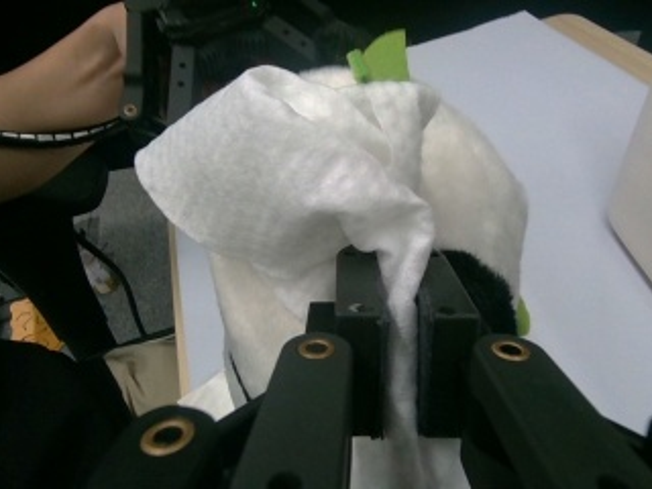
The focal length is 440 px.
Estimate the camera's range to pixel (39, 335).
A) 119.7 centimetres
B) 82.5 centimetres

A

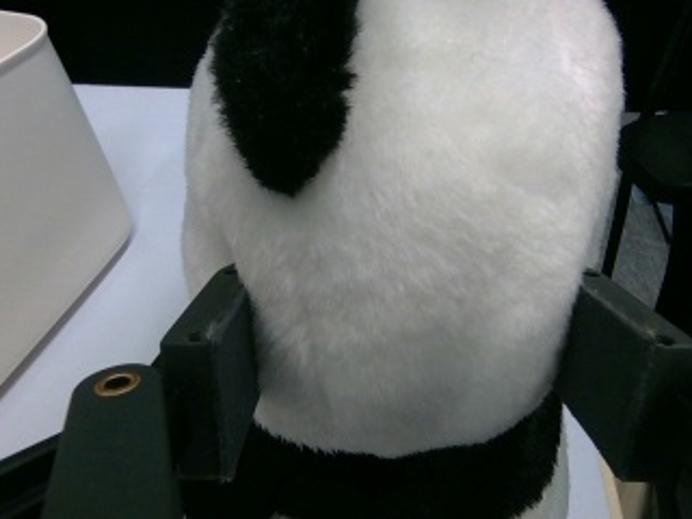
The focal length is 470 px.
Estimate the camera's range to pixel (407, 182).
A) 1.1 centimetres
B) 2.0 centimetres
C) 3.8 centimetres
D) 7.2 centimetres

D

